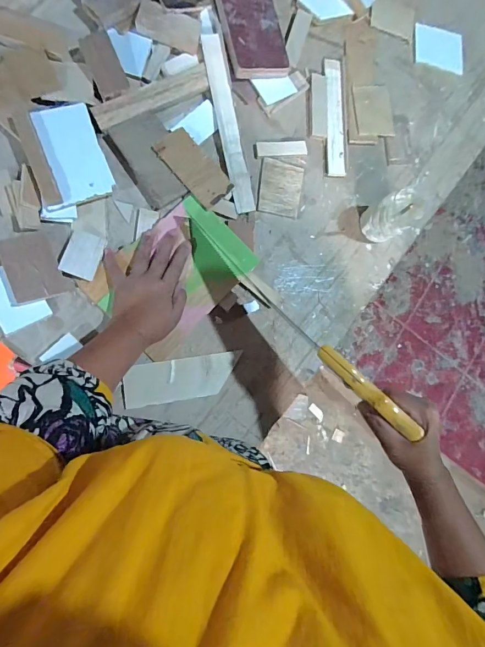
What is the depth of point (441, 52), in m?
0.656
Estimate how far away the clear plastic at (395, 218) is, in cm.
57.4
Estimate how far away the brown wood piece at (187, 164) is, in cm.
52.9
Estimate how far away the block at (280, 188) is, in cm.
57.7
